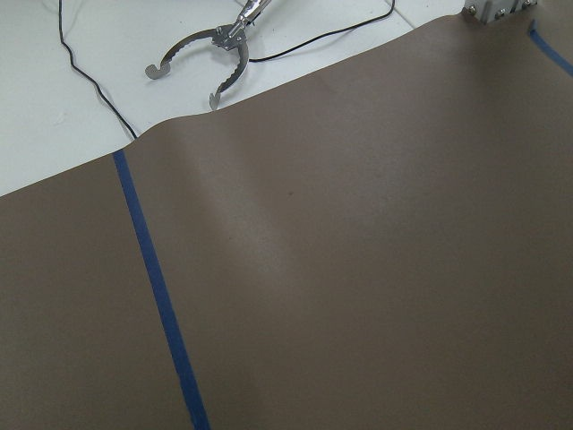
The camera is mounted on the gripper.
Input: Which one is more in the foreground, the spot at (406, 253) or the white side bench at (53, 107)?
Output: Should be the spot at (406, 253).
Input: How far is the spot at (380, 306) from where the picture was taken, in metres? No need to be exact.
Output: Estimated at 0.28 m.
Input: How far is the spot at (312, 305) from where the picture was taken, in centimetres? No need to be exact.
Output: Around 29 cm.
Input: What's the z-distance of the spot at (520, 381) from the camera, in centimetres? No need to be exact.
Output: Roughly 25 cm.
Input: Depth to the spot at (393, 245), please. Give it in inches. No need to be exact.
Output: The camera is 12 in from the spot at (393, 245).
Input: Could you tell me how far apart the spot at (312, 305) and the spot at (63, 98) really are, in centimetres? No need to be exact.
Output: Close to 49 cm.
